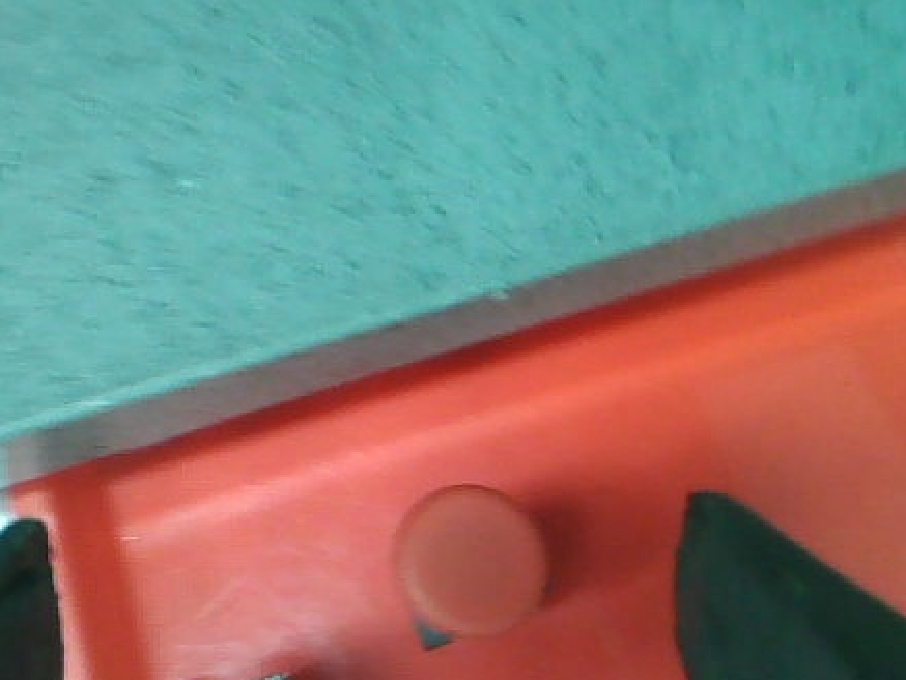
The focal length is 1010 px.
Question: how much do we shift the wrist sideways to center the fingers on the red tray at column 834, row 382
(in centimetres) Format: JSON Count right as positive.
Answer: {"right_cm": 15.2}

Question: How far does the hand need to go straight ahead to be even with the red tray in centimetres? Format: JSON
Answer: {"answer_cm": 19.9}

